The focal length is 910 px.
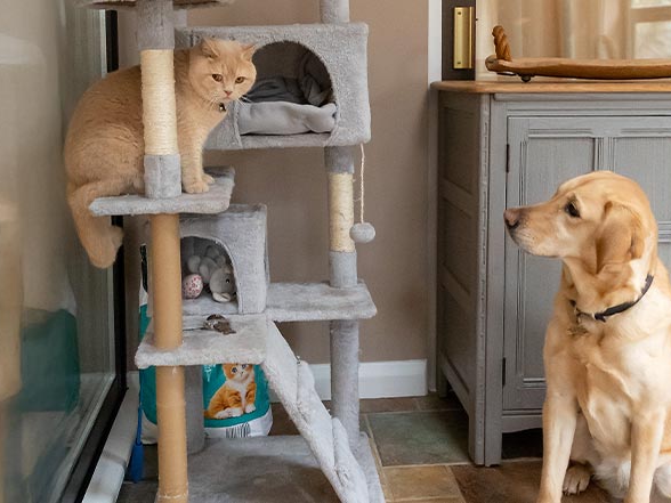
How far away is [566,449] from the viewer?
2.02 m

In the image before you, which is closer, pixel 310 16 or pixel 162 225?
pixel 162 225

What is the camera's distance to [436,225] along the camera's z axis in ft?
9.25

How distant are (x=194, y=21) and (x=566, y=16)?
1107 millimetres

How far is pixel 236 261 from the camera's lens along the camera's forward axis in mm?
2027

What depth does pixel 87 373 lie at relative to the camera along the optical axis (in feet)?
7.51

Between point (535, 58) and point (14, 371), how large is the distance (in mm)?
1654

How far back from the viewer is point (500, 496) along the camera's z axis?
2241 mm

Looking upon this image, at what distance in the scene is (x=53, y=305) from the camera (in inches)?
76.5

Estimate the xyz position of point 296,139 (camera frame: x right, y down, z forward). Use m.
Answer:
(-0.09, -0.25, 2.07)

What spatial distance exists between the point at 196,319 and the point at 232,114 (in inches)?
18.2

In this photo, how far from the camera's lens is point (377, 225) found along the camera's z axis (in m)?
2.79

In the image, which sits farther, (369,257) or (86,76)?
(369,257)

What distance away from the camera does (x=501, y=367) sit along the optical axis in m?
2.35

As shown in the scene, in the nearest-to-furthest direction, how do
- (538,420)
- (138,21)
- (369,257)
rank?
(138,21)
(538,420)
(369,257)

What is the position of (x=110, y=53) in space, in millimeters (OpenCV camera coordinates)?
(-623, -549, 2530)

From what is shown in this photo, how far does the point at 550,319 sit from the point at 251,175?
1.01 m

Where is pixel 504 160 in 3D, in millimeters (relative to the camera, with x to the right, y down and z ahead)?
(419, -226, 2248)

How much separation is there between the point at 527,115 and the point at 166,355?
106 centimetres

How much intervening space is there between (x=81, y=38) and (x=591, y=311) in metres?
1.38

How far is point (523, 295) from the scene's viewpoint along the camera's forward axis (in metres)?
2.34

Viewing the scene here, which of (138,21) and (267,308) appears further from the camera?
(267,308)

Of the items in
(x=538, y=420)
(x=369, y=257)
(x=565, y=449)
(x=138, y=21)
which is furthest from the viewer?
(x=369, y=257)
